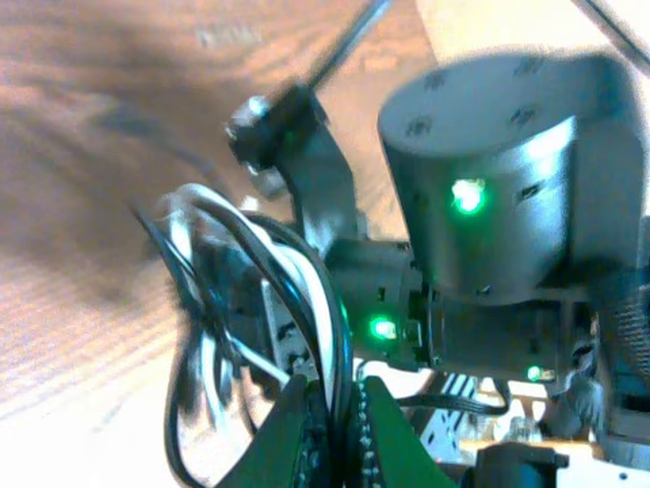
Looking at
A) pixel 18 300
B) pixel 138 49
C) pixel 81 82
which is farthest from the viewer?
pixel 138 49

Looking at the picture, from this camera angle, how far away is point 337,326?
3.59 inches

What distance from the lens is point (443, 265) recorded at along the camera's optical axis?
12.7 cm

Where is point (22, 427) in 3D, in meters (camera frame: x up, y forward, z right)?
(-0.095, 0.229, -0.156)

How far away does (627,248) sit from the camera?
11.2cm

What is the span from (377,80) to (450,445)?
0.47 m

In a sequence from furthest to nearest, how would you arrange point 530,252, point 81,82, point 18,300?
point 81,82, point 18,300, point 530,252

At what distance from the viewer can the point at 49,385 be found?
242 mm

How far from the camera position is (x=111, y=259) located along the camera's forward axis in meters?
0.28

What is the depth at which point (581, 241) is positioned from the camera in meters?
0.12

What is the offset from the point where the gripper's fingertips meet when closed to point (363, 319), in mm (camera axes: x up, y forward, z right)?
(3, 83, 14)

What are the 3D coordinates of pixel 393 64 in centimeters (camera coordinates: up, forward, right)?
(26.8, 65.3, 10.3)

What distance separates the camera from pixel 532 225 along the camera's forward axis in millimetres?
111

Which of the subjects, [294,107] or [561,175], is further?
[294,107]

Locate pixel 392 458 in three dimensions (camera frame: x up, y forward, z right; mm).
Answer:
(-30, 61, 9)

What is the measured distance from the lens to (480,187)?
0.10 meters

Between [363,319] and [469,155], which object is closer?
[469,155]

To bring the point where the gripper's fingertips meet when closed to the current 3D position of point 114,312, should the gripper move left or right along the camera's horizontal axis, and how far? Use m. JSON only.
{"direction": "left", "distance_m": 0.133}

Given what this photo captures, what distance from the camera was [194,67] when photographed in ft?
1.20

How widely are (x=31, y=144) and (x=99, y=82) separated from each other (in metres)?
0.07

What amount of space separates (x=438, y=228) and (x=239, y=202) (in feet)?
0.90

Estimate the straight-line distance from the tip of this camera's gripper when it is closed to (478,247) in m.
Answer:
0.06

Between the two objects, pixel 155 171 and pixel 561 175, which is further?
pixel 155 171

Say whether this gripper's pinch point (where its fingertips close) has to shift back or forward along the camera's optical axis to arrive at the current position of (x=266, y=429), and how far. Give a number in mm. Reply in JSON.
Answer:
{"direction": "back", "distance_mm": 26}

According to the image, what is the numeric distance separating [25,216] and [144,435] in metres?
0.15

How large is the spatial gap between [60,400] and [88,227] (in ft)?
0.33

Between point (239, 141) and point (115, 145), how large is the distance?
0.499 ft
